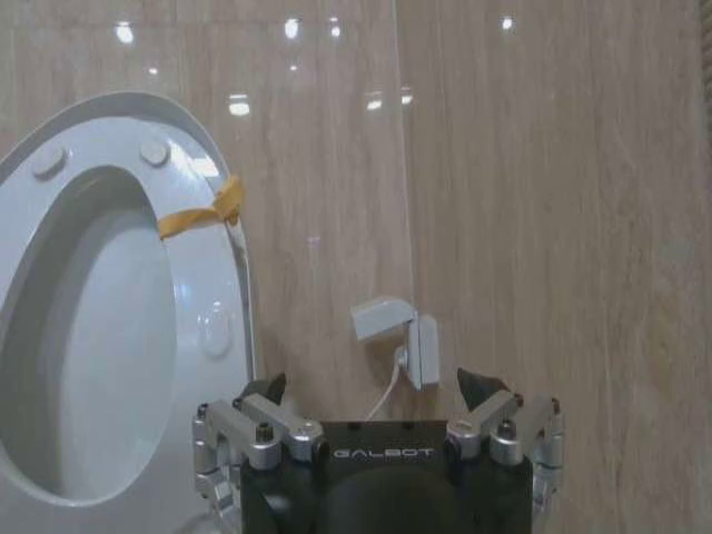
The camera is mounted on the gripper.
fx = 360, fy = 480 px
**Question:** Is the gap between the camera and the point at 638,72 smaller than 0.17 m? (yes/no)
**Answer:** no

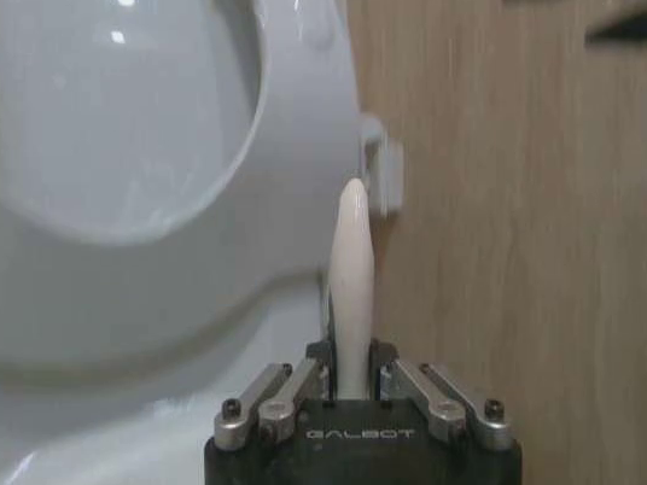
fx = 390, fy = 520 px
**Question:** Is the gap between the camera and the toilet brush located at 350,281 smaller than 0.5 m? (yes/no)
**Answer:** yes

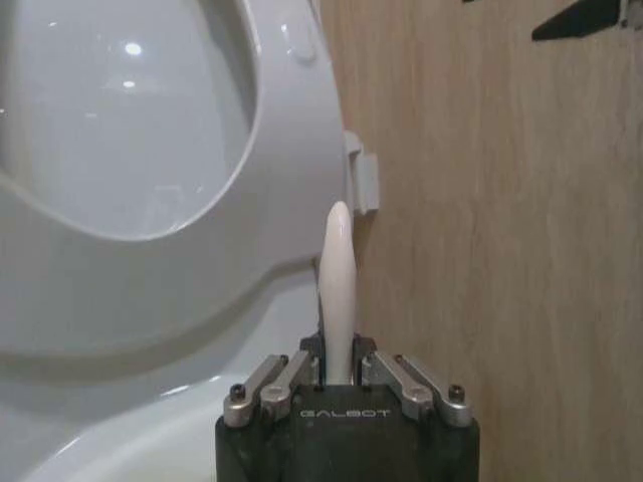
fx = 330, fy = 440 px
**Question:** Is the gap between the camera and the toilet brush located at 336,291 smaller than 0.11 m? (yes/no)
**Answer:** no

